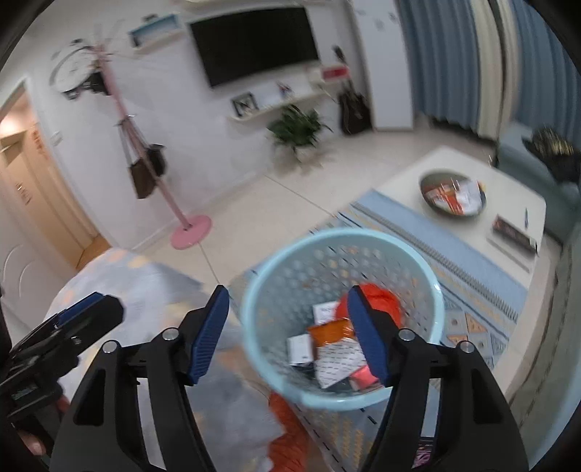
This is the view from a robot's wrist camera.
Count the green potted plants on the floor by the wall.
There is one green potted plant by the wall.

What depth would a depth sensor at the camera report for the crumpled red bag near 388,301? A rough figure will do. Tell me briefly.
Roughly 34 centimetres from the viewpoint.

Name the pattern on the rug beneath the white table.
Stripes

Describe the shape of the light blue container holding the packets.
The container is round.

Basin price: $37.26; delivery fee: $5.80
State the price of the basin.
The basin's price is $37.26.

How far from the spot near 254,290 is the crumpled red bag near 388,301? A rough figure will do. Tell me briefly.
Estimated: 22 centimetres.

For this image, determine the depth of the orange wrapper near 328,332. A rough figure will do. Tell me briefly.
The depth is 36 centimetres.

